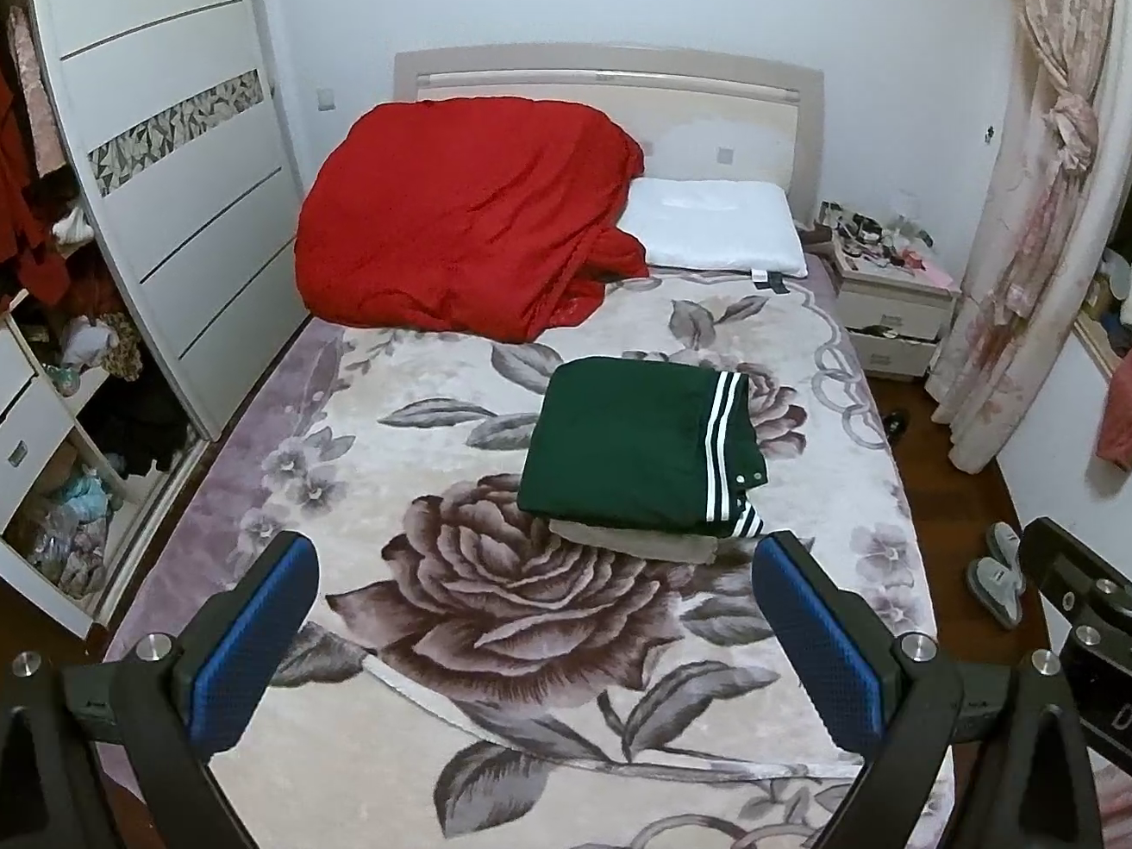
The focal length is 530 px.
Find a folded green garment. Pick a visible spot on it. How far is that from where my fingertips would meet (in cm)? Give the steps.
Where the fingertips would meet: at (527, 514), depth: about 13.1 cm
Folded green garment: at (636, 453), depth: about 68.1 cm
Ahead = object depth - fingertip depth = 68.1 - 13.1 = 55.0 cm
Right of the fingertips: about 14.3 cm
Down from the fingertips: about 6.6 cm
Distance = sqrt(ahead^2 + right^2 + down^2) = sqrt(55.0^2 + 14.3^2 + 6.6^2) = 57.2 cm
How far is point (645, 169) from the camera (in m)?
1.456
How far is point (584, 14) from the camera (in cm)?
127.3
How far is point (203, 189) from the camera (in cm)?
128.3
